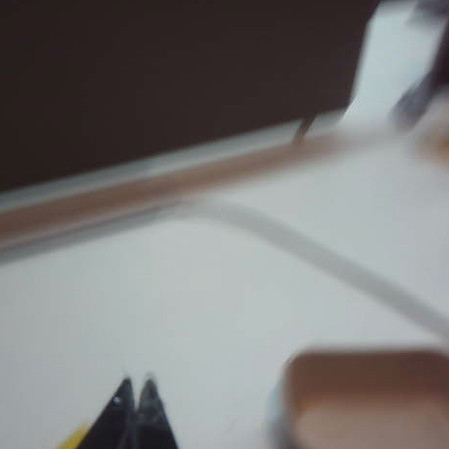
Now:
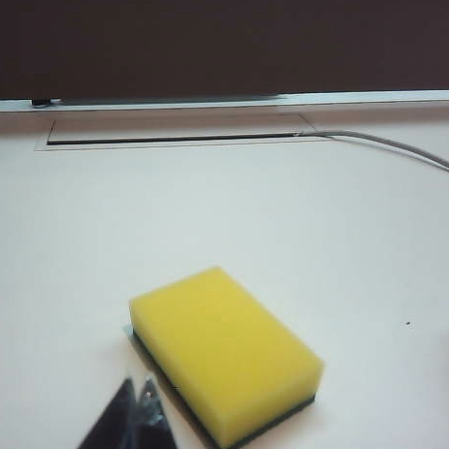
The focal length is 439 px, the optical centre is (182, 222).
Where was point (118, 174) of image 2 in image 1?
[4, 298]
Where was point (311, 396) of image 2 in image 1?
out of view
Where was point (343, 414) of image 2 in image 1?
out of view
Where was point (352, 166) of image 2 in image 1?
[207, 243]
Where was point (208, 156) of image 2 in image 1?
[86, 256]
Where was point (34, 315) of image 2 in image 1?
out of view
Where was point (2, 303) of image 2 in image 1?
out of view
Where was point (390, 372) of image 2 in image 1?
out of view
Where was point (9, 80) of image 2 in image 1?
out of view
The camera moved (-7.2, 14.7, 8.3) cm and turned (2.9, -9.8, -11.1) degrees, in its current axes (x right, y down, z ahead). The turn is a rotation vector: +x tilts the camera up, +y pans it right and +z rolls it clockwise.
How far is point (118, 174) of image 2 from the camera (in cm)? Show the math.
Same point in image 1: (4, 298)
Lens distortion: small
Without the rotation = (4, 298) rotated by (-2.9, 9.8, 11.1) degrees = (72, 289)
Parallax in y = 289 - 174 = 115 px
Pixels from centre = 289 - 222 = 67 px
Depth = (focal length · move down - pixels from centre · move ahead) / parallax = (439 · 14.7 - 67 · 8.3) / 115 = (6453.3 - 556.1) / 115 = 5897.2 / 115 = 51.3 cm
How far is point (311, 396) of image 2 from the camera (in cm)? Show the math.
Same point in image 1: out of view, so can't triangulate
Depth by eye ≈ 25.3 cm
